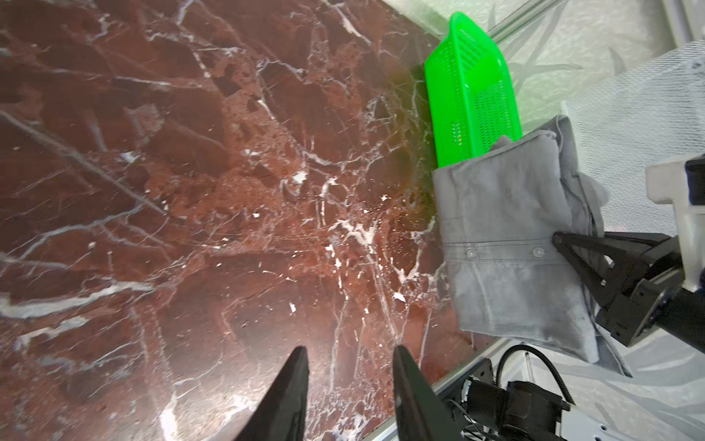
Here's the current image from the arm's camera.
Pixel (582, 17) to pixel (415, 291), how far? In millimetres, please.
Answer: Straight line: 696 mm.
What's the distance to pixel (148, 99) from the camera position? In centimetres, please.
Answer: Looks like 24.8 cm.
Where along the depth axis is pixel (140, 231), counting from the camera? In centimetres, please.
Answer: The depth is 22.9 cm.
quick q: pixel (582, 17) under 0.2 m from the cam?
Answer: No
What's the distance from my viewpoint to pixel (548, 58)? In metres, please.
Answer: Approximately 0.611 m.
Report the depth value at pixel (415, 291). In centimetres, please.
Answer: About 44.0 cm from the camera.
